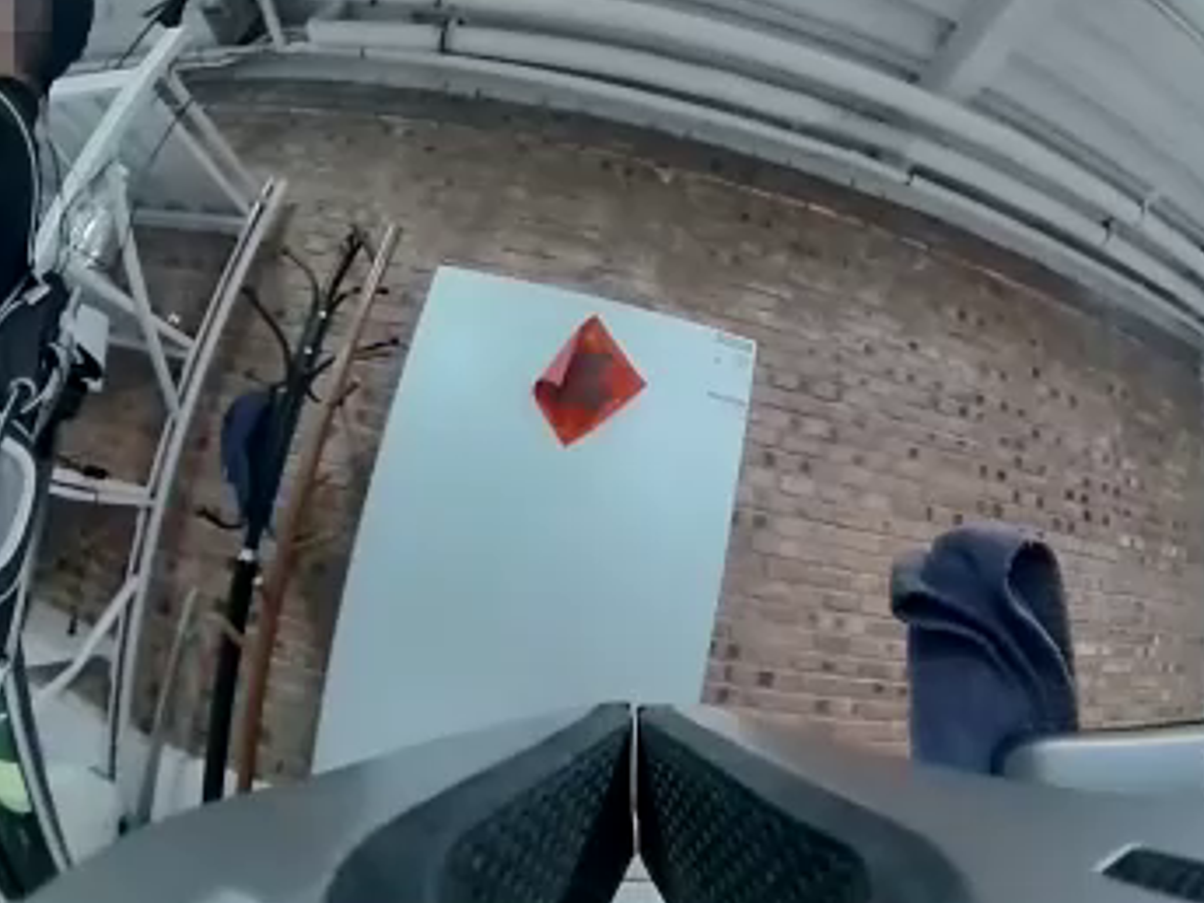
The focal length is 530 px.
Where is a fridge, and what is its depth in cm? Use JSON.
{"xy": [523, 540], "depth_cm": 71.4}
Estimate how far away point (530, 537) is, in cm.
71.7
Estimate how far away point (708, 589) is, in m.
0.74
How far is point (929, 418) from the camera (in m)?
1.53
